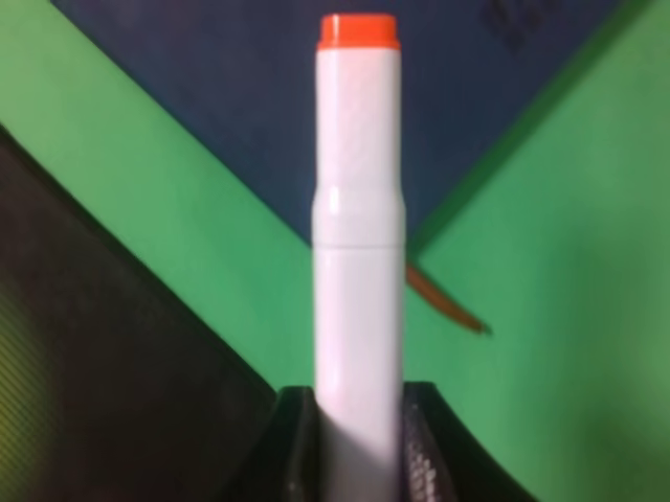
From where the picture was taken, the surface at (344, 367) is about 0.11 m away.
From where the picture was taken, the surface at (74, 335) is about 0.29 m away.
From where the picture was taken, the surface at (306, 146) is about 0.25 m away.
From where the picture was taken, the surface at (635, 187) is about 0.24 m away.
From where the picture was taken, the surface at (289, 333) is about 0.27 m away.
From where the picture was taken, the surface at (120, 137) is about 0.28 m away.
